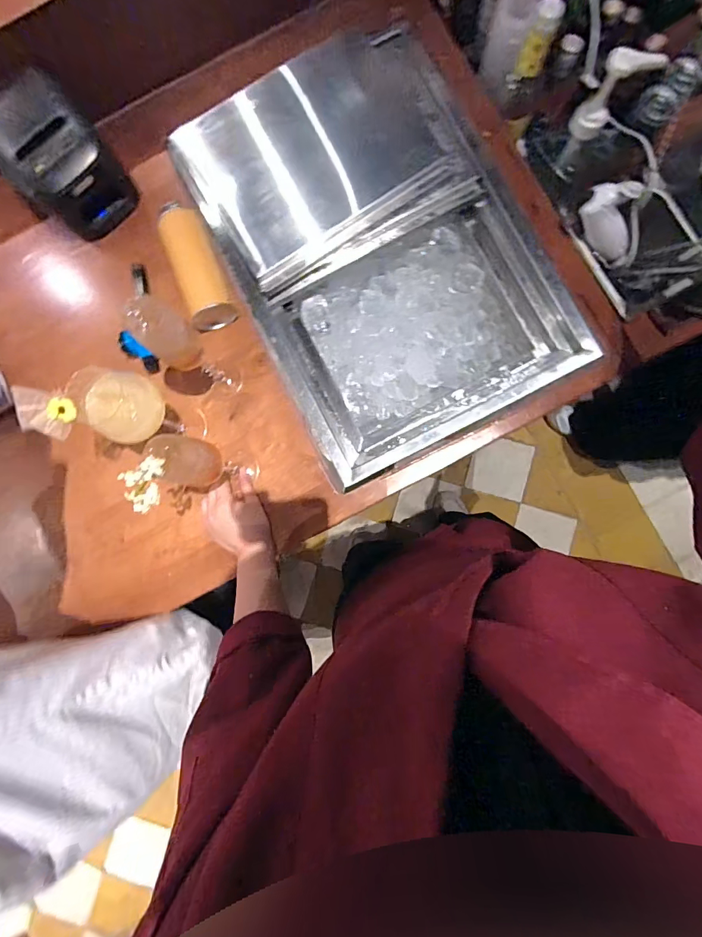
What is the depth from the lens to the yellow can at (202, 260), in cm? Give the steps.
Edges: (171, 204), (220, 329)
Actual size across the line of sight ≈ 20.2 cm
Size in pixels = √((220 - 171)² + (329 - 204)²) = 134 px
Focal length ≈ 420 px
Distance from the camera = focal length · actual size / size in pixels = 420 · 20.2 / 134 = 63.3 cm
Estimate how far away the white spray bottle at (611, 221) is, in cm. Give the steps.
Edges: (610, 182), (610, 264)
Actual size across the line of sight ≈ 12.2 cm
Size in pixels = 264 - 182 = 82 px
Distance from the camera = focal length · actual size / size in pixels = 420 · 12.2 / 82 = 62.5 cm
